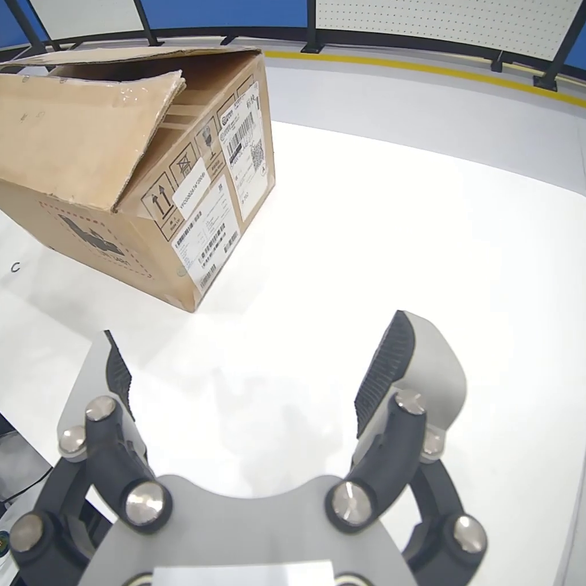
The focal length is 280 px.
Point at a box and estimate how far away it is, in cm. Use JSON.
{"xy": [133, 160], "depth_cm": 19.7}
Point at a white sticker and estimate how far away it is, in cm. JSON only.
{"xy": [240, 137], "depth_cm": 28.8}
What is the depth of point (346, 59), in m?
1.803
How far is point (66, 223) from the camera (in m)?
0.264
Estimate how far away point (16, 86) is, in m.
0.260
